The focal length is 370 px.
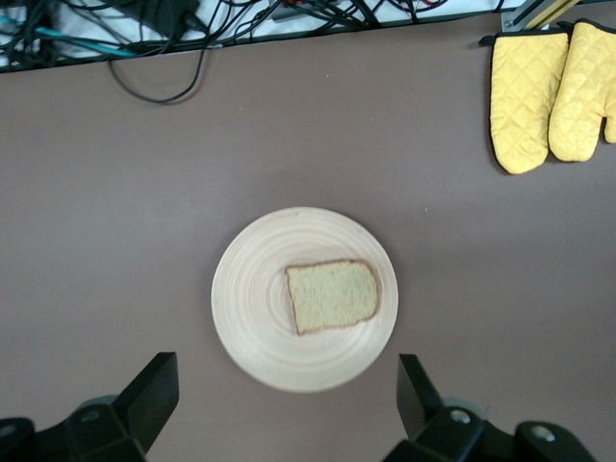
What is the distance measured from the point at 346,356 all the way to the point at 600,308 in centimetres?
46.6

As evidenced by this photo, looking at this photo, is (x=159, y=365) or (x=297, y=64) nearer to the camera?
(x=159, y=365)

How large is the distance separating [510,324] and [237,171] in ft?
1.80

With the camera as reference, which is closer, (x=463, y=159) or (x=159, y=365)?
(x=159, y=365)

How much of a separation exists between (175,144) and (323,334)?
15.86 inches

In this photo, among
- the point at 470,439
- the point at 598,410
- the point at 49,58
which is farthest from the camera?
the point at 598,410

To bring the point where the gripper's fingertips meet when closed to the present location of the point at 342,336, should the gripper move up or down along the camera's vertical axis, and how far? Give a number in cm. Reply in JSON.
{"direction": "down", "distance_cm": 10.7}

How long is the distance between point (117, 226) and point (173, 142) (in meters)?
0.17

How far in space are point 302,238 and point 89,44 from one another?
466 millimetres

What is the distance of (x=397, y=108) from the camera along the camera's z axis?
63.0cm

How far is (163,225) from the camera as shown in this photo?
628 millimetres

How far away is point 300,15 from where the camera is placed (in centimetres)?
61.5

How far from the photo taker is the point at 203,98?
0.62m

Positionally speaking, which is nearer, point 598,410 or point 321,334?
point 321,334

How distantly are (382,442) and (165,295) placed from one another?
466mm

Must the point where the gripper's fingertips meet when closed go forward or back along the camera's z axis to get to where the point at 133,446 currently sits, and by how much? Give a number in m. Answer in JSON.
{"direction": "back", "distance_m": 0.076}

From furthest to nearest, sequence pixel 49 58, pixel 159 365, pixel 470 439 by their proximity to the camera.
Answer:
pixel 49 58 → pixel 159 365 → pixel 470 439

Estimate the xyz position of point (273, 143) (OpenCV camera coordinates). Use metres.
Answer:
(-0.063, -0.153, 0.627)

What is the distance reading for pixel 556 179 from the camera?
2.117 feet

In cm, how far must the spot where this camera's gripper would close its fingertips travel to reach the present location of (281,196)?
49.1

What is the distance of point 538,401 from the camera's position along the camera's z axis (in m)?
0.67

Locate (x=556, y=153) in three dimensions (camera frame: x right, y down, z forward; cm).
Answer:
(41.5, -13.8, 62.5)

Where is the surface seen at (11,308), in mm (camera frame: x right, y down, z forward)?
(-505, 124, 623)

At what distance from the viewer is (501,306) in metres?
0.66

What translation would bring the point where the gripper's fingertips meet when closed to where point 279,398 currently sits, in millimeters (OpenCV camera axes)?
(-45, 228, 494)

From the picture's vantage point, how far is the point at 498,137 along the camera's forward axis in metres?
0.62

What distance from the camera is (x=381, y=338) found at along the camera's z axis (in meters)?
0.61
